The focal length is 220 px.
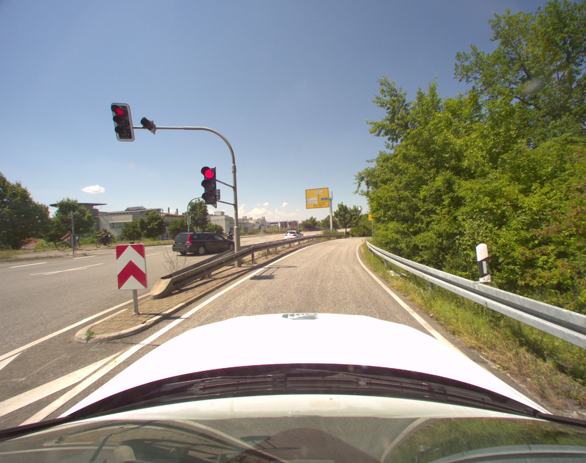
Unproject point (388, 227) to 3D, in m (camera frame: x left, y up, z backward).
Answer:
(-4.01, 0.10, -9.58)

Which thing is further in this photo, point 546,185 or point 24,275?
point 24,275

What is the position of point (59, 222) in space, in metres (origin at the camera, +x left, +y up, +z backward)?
(34.80, 1.10, -32.15)

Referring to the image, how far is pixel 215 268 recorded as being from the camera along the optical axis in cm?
672

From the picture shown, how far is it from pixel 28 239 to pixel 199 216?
834 inches

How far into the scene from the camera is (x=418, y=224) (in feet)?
29.2

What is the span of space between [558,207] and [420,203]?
4586 mm

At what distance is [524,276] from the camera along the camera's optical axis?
4292 millimetres

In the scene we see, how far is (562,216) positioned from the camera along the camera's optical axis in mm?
3803

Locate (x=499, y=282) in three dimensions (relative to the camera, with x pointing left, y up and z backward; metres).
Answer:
(-4.67, -1.18, -5.06)

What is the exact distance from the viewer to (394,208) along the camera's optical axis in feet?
30.0

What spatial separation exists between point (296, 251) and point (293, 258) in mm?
4114

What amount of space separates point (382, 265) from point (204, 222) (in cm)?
4078

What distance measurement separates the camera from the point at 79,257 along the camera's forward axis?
1377 centimetres

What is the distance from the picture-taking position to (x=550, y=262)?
16.2 feet

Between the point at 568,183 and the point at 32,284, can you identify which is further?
the point at 32,284

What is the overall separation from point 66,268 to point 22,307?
22.8 ft

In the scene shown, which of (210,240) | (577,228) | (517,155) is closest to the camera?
(577,228)

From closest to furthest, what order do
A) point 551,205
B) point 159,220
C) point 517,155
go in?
point 551,205, point 517,155, point 159,220

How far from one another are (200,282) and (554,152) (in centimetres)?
1031

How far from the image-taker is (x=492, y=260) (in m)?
5.44

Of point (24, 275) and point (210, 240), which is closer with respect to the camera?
point (24, 275)

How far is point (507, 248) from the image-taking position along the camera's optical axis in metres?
4.90
